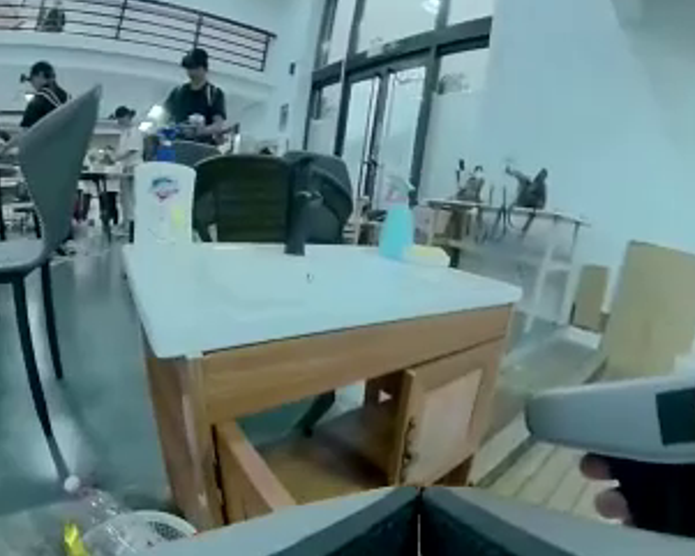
Q1. the camera and pixel 245,31 less than 10 m apart?
(A) No
(B) Yes
A1. B

Q2. the camera and pixel 495,190 less than 3 m apart?
(A) No
(B) Yes
A2. B

Q3. the camera and pixel 522,421 less than 3 m apart?
(A) No
(B) Yes
A3. B

